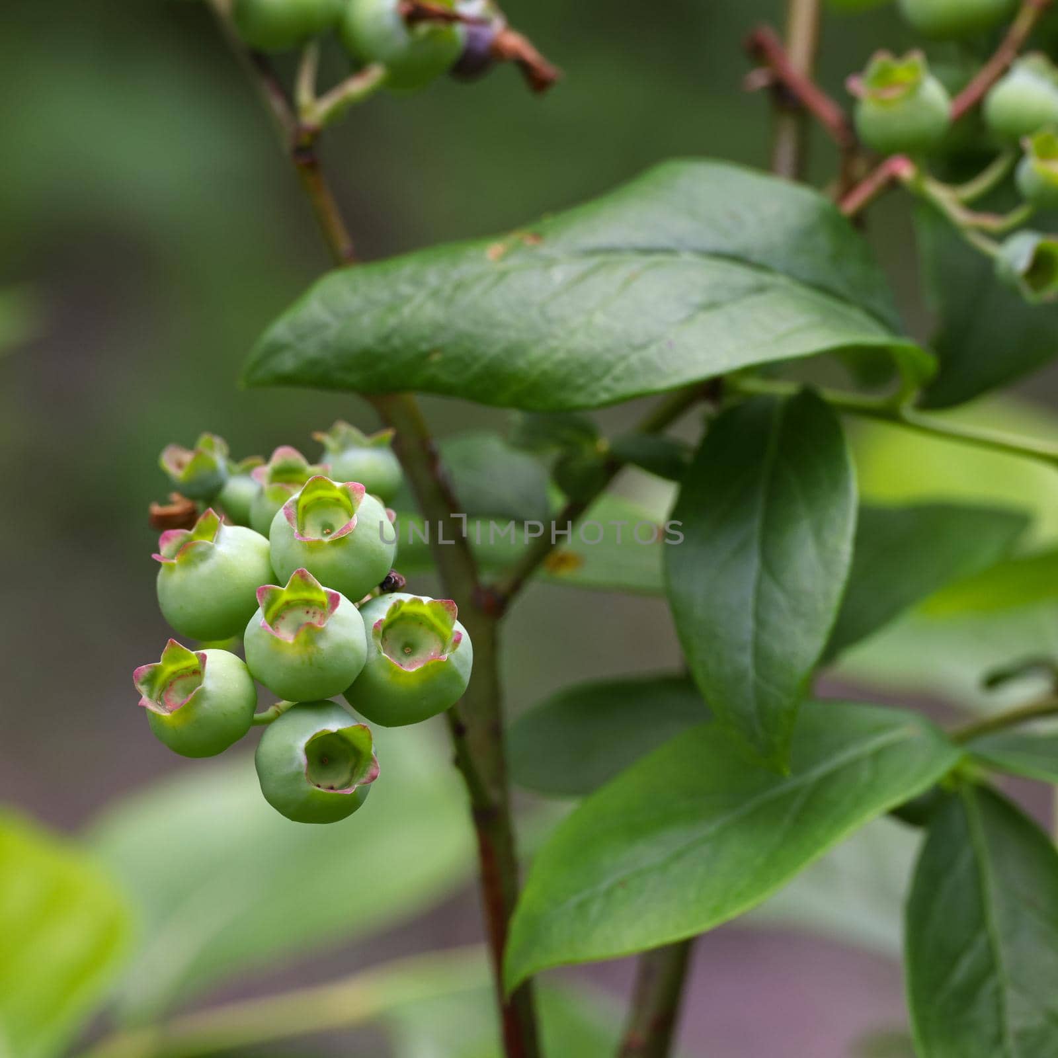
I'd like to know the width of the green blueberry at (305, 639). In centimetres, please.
1.0 cm
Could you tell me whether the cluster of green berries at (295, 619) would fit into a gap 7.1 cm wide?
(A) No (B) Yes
(B)
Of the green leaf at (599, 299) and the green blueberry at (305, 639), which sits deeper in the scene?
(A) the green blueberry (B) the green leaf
(B)
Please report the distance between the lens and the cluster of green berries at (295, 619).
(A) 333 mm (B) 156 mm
(B)
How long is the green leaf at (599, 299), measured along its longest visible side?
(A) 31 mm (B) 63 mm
(B)
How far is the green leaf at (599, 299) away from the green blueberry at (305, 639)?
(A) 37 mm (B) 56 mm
(B)
